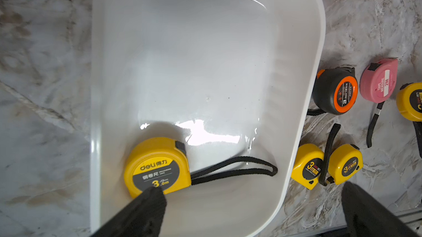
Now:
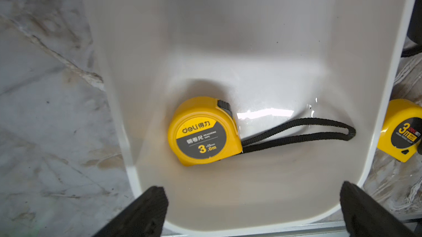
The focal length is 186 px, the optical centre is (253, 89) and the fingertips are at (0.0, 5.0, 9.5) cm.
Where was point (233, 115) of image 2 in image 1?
[187, 153]
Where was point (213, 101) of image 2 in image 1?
[172, 142]
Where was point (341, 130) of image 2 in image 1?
[268, 168]
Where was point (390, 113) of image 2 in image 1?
[301, 155]
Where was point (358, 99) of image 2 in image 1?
[280, 145]
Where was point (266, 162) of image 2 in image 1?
[209, 193]
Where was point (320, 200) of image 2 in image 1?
[249, 223]
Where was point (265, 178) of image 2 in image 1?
[208, 207]
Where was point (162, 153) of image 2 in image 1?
[116, 187]
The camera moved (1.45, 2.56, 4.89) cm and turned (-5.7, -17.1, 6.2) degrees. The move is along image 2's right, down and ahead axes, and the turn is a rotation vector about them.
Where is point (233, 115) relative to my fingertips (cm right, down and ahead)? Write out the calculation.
In image 1: (187, 153)
Lens distortion: small, but non-square pixels can throw off triangulation
Depth ≈ 17.6 cm
Right of the camera ≈ -1.9 cm
Down from the camera ≈ 2.3 cm
Offset = (right, down, depth) - fingertips = (-1.9, 2.3, 17.6) - (0.0, 5.0, 9.5) = (-1.9, -2.7, 8.1) cm
Between the fingers? no
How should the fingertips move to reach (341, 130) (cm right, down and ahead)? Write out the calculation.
In image 1: (268, 168)
Lens distortion: small, but non-square pixels can throw off triangulation
Depth ≈ 15.6 cm
Right of the camera ≈ 7.4 cm
Down from the camera ≈ 3.2 cm
Offset = (right, down, depth) - fingertips = (7.4, 3.2, 15.6) - (0.0, 5.0, 9.5) = (7.4, -1.8, 6.1) cm
Between the fingers? no
